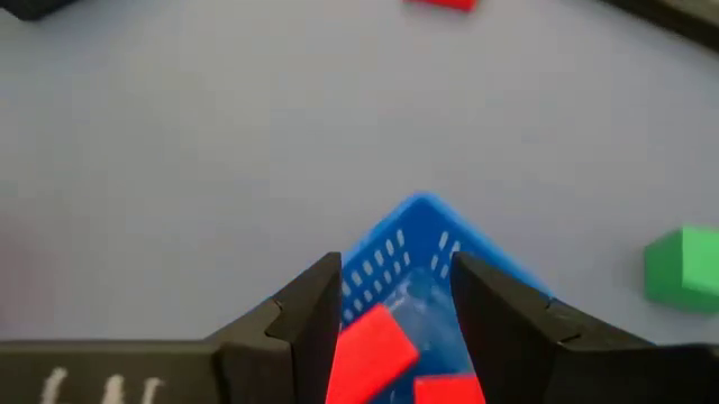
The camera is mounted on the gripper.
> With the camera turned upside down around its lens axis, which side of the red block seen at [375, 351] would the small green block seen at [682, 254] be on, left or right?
left
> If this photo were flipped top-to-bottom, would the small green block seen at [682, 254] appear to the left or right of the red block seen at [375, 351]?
right
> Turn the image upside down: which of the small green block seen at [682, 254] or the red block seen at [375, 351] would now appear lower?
the small green block
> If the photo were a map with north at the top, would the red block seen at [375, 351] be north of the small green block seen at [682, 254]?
no
